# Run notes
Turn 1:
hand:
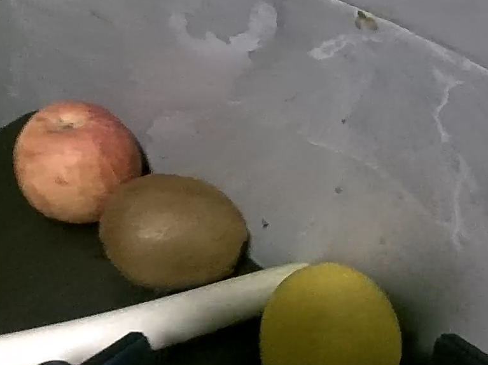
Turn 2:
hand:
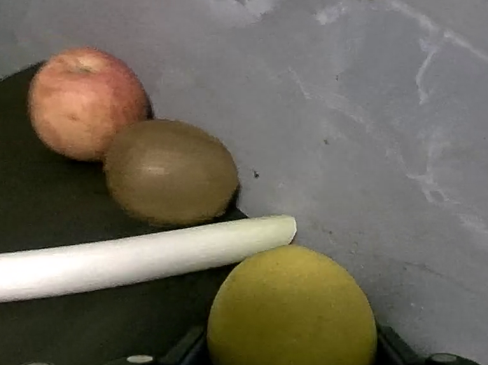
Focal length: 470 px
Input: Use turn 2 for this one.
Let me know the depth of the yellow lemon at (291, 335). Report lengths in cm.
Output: About 12.4 centimeters from the camera.
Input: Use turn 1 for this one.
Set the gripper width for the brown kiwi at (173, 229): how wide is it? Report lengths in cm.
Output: About 6.8 centimeters.
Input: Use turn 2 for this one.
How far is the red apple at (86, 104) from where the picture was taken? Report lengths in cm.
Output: Somewhere near 21.5 centimeters.
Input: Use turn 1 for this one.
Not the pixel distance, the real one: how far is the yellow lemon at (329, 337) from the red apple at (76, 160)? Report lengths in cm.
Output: 14.1 centimeters or so.
